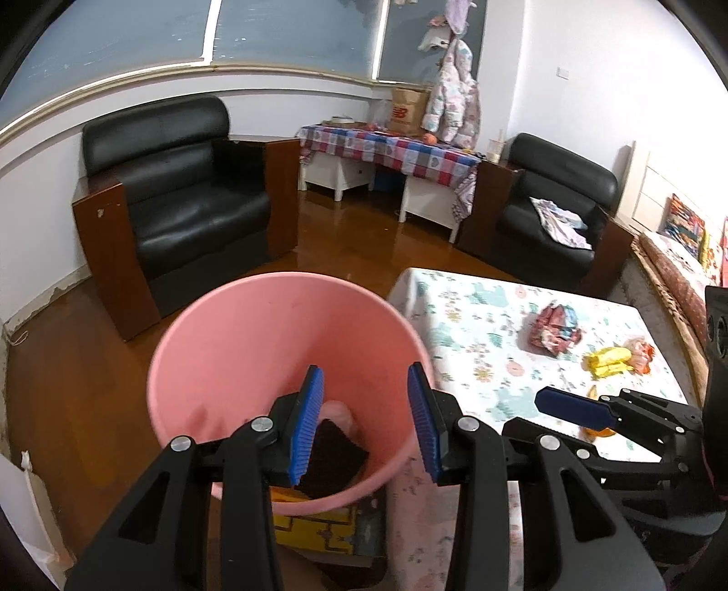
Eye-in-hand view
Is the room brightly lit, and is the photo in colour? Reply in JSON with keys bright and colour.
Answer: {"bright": true, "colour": true}
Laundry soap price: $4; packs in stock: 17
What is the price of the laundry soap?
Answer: The laundry soap costs $4.
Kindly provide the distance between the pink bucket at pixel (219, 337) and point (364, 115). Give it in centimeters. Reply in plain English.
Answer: Measured point to point, the pink bucket at pixel (219, 337) and point (364, 115) are 255.0 centimetres apart.
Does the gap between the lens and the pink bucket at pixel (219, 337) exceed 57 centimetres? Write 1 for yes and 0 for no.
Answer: 0
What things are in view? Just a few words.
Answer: Armchairs, tables, tub, clothes, bed, gripper
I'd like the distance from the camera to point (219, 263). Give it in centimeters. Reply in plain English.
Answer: The camera's distance to point (219, 263) comes out to 96.3 centimetres.
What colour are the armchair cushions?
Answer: The armchair cushions are black.
